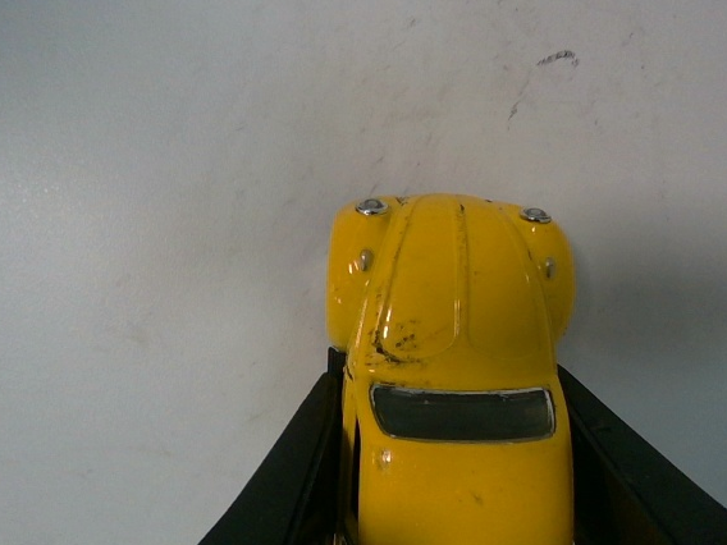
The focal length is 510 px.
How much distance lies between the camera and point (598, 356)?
0.372 feet

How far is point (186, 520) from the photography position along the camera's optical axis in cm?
10.8

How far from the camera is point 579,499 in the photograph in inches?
3.19

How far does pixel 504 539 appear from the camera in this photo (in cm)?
6.9

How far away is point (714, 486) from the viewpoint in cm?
11.7

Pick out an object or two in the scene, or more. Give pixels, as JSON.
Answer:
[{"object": "dark window", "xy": [463, 412]}]

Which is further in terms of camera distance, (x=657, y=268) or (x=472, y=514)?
(x=657, y=268)

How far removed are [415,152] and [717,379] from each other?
0.087m

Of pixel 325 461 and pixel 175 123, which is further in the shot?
pixel 175 123

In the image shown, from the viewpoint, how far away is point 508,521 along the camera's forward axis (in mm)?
70

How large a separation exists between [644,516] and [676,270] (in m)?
0.068

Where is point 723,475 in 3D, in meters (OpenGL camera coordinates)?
(0.085, -0.048, -0.116)

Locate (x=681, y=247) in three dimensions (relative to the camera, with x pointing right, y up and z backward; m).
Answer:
(0.072, 0.006, -0.112)

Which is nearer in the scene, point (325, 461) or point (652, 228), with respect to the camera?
point (325, 461)

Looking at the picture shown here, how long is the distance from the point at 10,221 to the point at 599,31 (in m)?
0.131

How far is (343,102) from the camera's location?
0.107 meters

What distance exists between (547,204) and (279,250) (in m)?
0.059

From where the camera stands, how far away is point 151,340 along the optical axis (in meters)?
0.107
